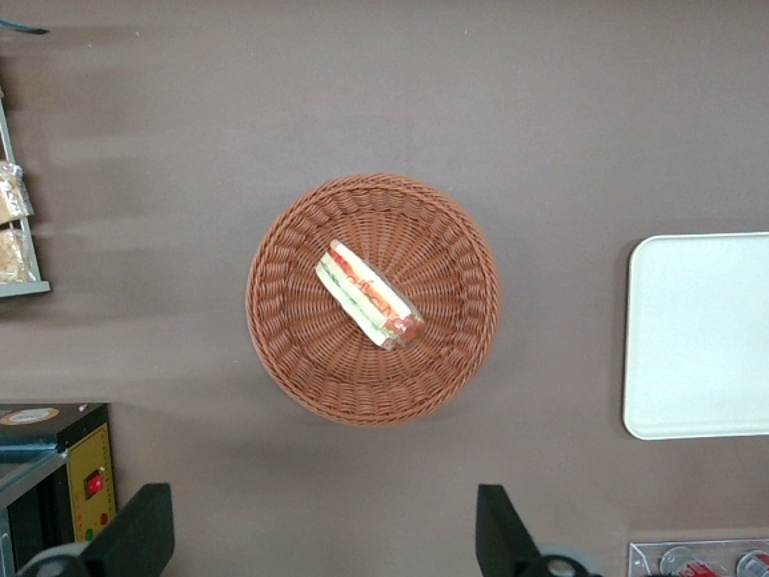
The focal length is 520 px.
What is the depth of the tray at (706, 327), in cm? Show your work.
Physical size ≈ 25.3 cm
Edges: (706, 235), (706, 436)
Size in the image = 436 - 235 = 201 px
Depth = focal length * physical size / size in the image = 520 * 25.3 / 201 = 65.5 cm
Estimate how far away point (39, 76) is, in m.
0.574
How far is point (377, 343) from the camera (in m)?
0.578
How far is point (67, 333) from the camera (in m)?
0.622
